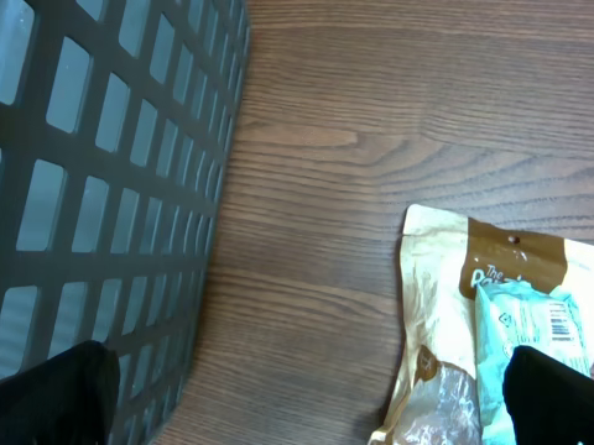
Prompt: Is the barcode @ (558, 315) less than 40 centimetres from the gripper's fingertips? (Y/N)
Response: Y.

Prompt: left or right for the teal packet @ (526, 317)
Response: right

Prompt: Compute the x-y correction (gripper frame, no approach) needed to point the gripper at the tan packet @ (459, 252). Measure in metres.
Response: right 0.107; down 0.066

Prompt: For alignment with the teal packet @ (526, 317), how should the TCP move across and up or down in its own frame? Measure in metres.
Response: right 0.138; down 0.087

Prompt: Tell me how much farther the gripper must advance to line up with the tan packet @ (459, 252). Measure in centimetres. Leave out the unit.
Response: 16.6

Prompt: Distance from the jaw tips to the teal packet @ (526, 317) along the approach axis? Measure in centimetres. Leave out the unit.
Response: 12.5

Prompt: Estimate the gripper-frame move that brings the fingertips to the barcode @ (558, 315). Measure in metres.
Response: right 0.163; down 0.092; forward 0.131

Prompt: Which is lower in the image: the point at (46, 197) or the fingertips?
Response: The fingertips.

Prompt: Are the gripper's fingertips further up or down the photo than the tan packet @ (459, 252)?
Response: Down.

